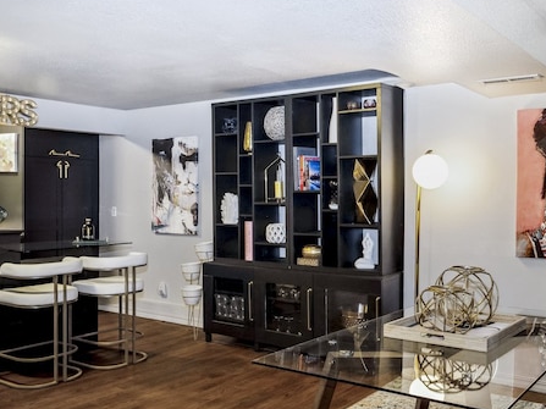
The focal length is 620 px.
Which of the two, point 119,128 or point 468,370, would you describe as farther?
point 119,128

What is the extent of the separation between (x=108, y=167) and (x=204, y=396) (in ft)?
12.2

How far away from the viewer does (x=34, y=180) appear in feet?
21.3

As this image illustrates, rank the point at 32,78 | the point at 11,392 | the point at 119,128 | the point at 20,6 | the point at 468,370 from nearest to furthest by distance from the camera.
1. the point at 468,370
2. the point at 20,6
3. the point at 11,392
4. the point at 32,78
5. the point at 119,128

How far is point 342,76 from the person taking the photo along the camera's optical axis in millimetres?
4957

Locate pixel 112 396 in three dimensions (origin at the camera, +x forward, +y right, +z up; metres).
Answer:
(4.05, -1.06, -1.27)

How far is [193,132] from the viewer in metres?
6.26

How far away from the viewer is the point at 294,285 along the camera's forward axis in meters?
5.09

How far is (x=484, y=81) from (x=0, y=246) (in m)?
3.54

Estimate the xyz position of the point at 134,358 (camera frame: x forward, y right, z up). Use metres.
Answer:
(4.86, -1.09, -1.22)

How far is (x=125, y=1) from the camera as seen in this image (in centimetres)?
286

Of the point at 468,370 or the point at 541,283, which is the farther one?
the point at 541,283

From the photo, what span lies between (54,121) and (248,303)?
2679 mm

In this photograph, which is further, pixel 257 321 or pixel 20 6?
pixel 257 321

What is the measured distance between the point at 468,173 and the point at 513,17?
5.85 ft

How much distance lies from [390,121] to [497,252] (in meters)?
1.24

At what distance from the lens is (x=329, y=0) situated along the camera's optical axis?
2.72m

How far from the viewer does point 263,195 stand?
544 centimetres

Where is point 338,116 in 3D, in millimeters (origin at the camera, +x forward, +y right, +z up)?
(4896, 513, 685)

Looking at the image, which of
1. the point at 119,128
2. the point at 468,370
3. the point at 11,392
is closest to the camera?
the point at 468,370

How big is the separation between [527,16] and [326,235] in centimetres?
238

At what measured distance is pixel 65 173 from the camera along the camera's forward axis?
6786mm

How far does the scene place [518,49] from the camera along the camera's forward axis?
3.15 m
